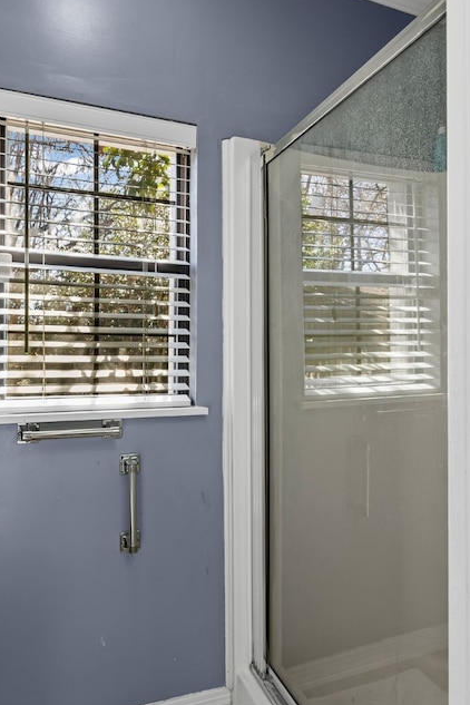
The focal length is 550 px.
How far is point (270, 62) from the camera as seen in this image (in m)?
1.85

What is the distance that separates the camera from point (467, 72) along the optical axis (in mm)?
696

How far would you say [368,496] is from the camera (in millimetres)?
1192

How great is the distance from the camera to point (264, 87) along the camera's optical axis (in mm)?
1834

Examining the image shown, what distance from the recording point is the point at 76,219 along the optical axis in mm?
1600

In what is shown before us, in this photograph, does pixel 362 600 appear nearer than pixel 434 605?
No

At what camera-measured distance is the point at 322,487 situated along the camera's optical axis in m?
1.38

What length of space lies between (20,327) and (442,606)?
123 centimetres

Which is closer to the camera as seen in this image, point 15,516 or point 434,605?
point 434,605

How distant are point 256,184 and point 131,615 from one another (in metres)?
1.37

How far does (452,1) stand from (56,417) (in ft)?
4.19

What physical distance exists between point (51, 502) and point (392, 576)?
93 centimetres

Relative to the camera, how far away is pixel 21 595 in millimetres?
1483

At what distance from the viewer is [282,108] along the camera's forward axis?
1.87 metres

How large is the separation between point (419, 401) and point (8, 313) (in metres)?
1.11

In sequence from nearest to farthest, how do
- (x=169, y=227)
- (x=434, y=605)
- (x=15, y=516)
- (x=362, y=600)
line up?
(x=434, y=605)
(x=362, y=600)
(x=15, y=516)
(x=169, y=227)

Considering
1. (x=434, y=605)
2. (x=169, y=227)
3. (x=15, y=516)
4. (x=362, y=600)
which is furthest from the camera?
(x=169, y=227)

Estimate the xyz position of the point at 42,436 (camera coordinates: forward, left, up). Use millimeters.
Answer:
(1481, 530, -230)

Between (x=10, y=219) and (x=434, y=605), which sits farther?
(x=10, y=219)

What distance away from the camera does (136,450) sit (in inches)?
64.3

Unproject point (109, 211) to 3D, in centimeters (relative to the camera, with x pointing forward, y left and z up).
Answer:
(165, 38, 43)

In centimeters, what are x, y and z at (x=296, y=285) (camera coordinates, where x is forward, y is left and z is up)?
(149, -17, 18)

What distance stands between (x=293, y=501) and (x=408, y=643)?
1.74ft
